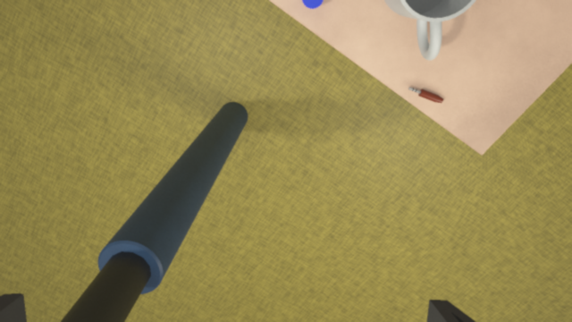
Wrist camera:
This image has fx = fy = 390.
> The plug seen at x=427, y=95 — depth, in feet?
approximately 1.4 feet
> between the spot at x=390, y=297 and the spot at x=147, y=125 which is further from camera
the spot at x=390, y=297
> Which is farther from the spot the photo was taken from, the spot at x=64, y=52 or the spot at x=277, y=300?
the spot at x=277, y=300
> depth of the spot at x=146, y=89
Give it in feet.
approximately 3.9 feet
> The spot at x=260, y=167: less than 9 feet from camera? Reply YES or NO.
YES
